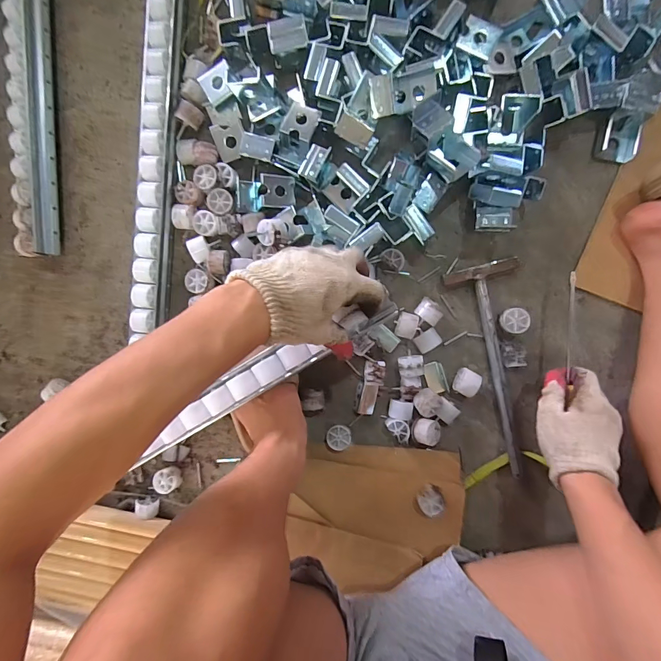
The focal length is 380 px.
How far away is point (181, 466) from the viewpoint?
0.579 m

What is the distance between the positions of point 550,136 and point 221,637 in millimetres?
649

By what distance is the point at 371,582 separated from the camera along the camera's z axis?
0.524m

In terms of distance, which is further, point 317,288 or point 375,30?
point 375,30

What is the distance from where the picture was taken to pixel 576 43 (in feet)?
1.626

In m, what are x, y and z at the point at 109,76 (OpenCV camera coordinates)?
(-0.324, -0.373, 0.553)

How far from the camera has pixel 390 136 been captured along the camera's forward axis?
53.2 cm

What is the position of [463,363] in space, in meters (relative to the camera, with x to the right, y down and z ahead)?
(0.191, 0.048, 0.540)

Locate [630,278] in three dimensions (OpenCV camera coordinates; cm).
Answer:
(40.2, -6.9, 50.6)

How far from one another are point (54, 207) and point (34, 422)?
0.450 m

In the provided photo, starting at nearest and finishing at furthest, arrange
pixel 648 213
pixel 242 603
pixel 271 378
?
pixel 242 603
pixel 271 378
pixel 648 213

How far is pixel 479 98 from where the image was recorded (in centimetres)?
48.8

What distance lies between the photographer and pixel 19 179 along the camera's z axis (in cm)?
52.4

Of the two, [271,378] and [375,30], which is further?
[375,30]

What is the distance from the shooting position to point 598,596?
1.181 feet

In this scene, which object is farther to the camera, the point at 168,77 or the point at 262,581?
the point at 168,77

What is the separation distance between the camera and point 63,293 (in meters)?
0.592

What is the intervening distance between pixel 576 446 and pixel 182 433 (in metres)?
0.446

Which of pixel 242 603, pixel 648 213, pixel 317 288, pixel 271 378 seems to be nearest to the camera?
pixel 242 603

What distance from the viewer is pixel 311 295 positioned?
0.319 m

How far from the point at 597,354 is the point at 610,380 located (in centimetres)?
3.8

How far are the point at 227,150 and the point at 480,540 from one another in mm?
670

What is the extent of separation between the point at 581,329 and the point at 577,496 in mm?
236
